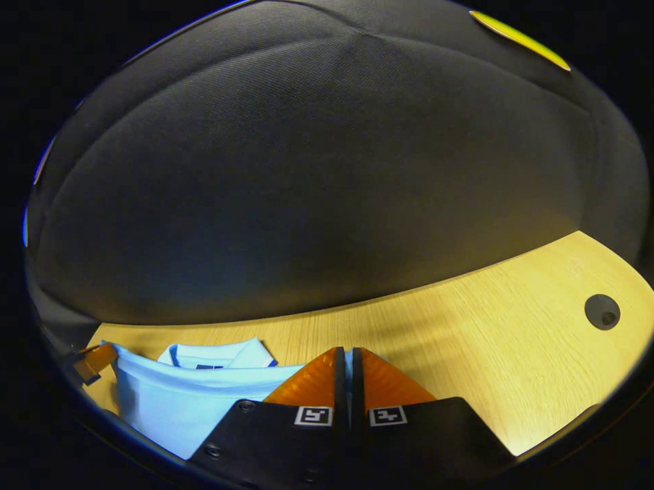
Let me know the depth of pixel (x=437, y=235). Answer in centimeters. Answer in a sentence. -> Looking through the camera, pixel (x=437, y=235) is about 15.3 cm away.
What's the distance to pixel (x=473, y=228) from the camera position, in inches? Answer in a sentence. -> In camera coordinates, pixel (x=473, y=228) has a depth of 6.0 in.
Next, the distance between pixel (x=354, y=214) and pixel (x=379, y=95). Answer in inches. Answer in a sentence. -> The distance separating pixel (x=354, y=214) and pixel (x=379, y=95) is roughly 3.2 in.
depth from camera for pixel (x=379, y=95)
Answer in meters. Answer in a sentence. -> Seen from the camera, pixel (x=379, y=95) lies at a depth of 0.085 m.
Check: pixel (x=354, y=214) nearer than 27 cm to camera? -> yep
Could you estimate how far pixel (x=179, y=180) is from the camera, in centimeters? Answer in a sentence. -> From where the picture was taken, pixel (x=179, y=180) is about 10.3 cm away.
